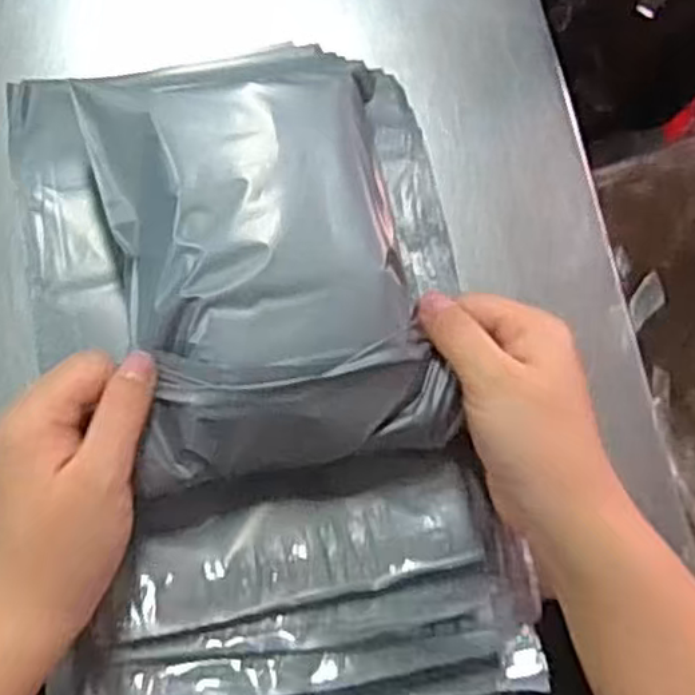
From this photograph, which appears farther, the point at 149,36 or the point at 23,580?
the point at 149,36

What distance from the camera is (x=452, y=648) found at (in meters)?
0.412

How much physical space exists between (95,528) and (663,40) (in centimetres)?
59.7

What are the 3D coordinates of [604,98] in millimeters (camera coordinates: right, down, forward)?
(218, -213, 727)

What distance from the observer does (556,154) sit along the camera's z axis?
524 millimetres

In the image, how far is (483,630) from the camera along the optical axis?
41.7 centimetres

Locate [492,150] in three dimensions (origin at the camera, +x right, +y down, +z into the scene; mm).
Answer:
(88, -122, 524)

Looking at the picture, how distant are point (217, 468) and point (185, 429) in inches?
0.96

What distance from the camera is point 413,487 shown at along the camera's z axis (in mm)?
427

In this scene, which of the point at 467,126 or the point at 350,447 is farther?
the point at 467,126

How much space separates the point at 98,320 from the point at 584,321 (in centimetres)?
26.1

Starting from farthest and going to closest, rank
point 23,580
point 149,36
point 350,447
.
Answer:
1. point 149,36
2. point 350,447
3. point 23,580

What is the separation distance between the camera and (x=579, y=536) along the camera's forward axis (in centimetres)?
36.4

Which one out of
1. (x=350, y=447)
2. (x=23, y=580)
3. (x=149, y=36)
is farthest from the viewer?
(x=149, y=36)

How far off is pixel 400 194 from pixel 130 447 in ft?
0.655

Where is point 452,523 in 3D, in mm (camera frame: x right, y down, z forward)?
(46, 76, 420)

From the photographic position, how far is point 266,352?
0.369 meters

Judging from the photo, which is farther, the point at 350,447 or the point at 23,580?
the point at 350,447

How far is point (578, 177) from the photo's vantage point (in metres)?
0.522

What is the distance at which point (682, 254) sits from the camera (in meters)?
1.071

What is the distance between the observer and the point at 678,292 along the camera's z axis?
1.124 meters

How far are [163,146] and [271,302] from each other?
92 mm

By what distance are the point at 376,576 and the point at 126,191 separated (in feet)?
0.682
